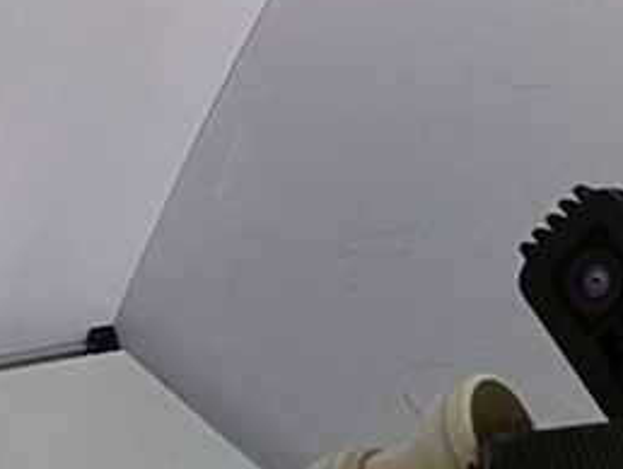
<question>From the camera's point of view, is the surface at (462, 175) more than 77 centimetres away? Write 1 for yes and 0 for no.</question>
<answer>0</answer>
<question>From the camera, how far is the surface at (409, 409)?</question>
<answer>63 centimetres.</answer>
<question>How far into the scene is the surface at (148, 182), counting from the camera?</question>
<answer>72 centimetres.</answer>
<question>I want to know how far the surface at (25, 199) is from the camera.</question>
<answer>61 centimetres.</answer>
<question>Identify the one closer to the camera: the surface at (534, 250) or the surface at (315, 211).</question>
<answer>The surface at (534, 250).</answer>
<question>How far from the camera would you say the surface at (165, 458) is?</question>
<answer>61 centimetres.</answer>
